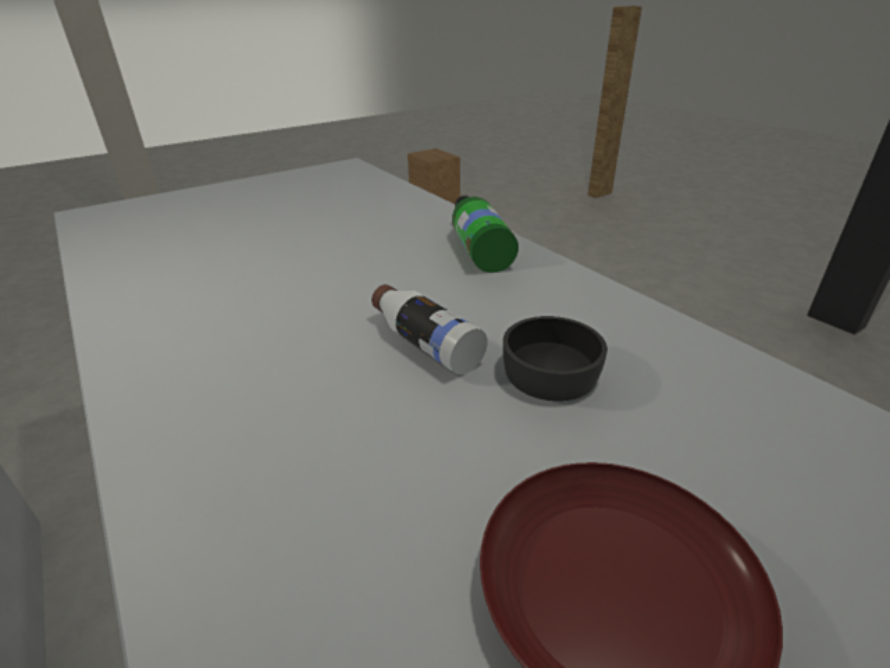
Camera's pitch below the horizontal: 33 deg
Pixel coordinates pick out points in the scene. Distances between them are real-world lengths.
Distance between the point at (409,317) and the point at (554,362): 147 mm
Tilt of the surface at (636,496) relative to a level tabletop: 34 deg
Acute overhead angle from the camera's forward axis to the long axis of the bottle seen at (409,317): 40 deg
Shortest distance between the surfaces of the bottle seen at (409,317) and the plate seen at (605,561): 144 mm
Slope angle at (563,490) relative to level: 35 deg
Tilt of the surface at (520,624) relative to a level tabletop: 28 deg
